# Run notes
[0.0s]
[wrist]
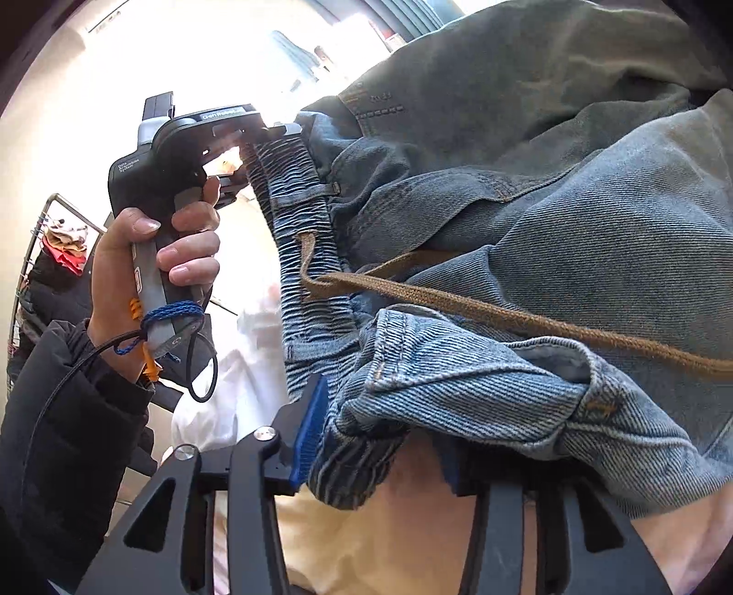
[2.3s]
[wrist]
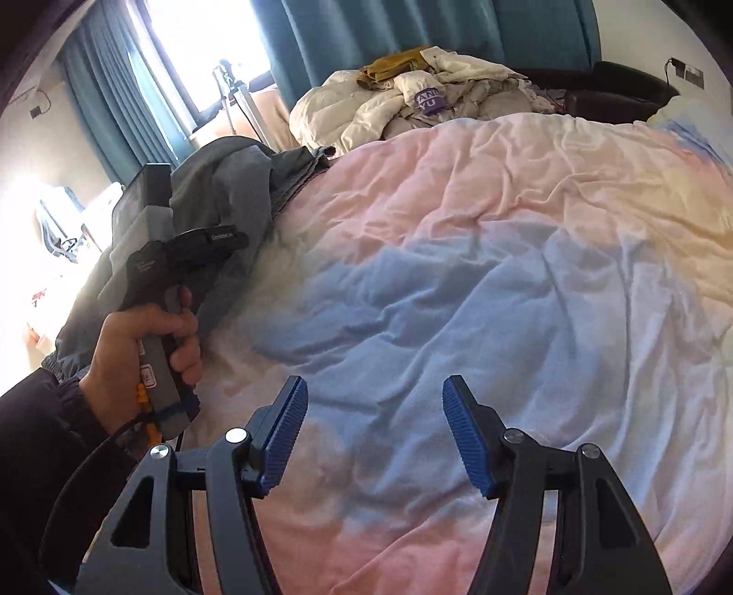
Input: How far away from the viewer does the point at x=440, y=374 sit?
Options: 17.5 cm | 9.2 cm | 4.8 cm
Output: 17.5 cm
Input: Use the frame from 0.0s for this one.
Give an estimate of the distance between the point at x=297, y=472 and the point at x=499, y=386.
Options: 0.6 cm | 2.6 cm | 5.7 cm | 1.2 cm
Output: 5.7 cm
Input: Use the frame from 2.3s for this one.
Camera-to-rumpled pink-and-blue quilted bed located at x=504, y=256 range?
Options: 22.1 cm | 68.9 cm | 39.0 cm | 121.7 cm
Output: 22.1 cm
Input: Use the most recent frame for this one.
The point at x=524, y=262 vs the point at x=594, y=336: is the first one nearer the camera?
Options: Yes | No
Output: No
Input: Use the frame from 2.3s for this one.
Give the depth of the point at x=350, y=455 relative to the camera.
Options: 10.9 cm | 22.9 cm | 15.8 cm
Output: 15.8 cm
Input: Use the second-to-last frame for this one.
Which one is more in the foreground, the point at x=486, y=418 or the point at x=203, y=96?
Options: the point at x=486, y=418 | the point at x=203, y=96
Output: the point at x=486, y=418
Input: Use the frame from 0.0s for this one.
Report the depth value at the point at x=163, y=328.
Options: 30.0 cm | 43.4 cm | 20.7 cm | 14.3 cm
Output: 14.3 cm
